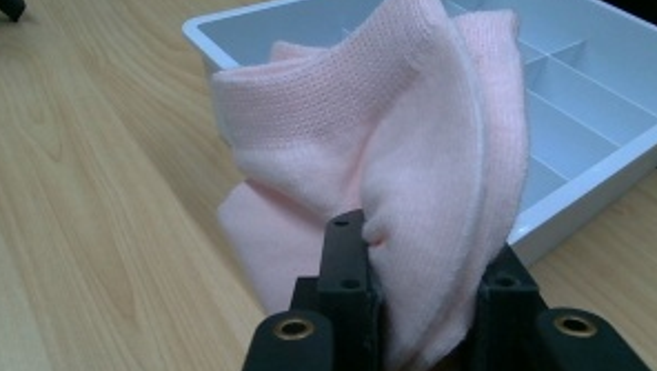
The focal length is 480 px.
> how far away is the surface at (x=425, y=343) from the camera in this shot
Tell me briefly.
7.8 cm, roughly.
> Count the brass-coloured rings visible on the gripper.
Two rings
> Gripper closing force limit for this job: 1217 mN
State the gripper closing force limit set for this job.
1217 mN
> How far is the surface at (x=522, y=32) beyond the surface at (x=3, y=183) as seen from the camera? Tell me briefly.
12.3 cm farther.
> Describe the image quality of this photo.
The photo is somewhat soft and low in resolution, but the main objects are easy to make out.
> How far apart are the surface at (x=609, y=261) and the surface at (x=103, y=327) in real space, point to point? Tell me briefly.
Somewhere around 29.2 cm.
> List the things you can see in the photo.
A black gripper, a folded pink knitted item that looks like socks, and a pale divided tray on a wood-grain table.
